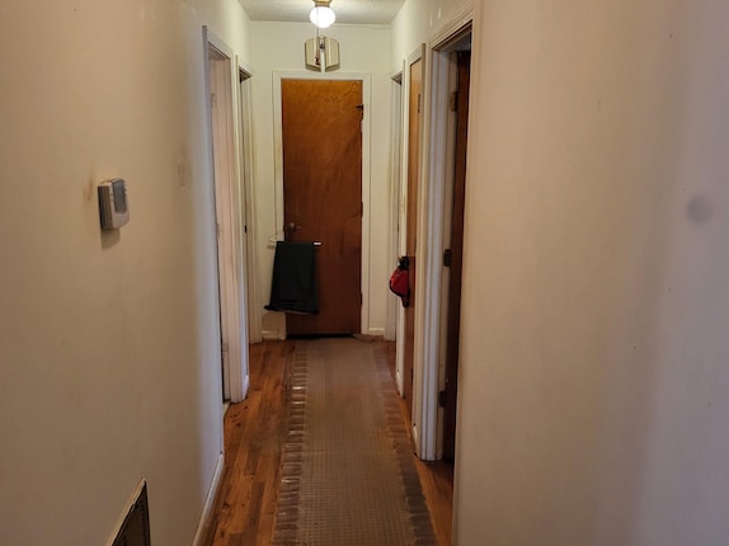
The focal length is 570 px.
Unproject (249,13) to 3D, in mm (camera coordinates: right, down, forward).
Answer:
(-766, -1734, 3788)

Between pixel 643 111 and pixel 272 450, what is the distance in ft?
8.68

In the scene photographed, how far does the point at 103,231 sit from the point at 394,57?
123 inches

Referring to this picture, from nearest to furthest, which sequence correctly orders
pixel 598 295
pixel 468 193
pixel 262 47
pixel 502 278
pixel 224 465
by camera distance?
pixel 598 295, pixel 502 278, pixel 468 193, pixel 224 465, pixel 262 47

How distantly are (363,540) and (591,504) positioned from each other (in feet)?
4.98

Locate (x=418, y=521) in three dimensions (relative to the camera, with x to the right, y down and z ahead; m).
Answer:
(0.24, 1.08, 2.49)

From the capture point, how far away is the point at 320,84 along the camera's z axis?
4201 mm

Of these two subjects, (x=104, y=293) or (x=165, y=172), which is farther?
(x=165, y=172)

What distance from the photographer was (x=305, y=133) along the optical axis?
14.0 feet

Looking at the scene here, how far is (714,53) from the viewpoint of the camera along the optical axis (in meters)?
0.73

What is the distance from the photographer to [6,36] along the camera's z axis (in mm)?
880

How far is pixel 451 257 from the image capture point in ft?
8.76

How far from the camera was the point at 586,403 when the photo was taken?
42.9 inches

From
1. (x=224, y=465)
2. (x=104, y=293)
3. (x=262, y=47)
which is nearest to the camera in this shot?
(x=104, y=293)

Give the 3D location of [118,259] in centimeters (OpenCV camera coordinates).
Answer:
(-58, -3, 136)

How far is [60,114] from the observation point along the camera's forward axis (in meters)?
1.06

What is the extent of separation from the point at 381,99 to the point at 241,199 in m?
1.32

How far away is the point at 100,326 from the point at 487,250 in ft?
3.49

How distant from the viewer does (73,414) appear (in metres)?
1.11

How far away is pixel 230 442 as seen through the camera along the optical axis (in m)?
3.13

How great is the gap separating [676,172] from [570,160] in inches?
13.5

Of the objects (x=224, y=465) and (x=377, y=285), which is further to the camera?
(x=377, y=285)

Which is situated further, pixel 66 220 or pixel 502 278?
pixel 502 278
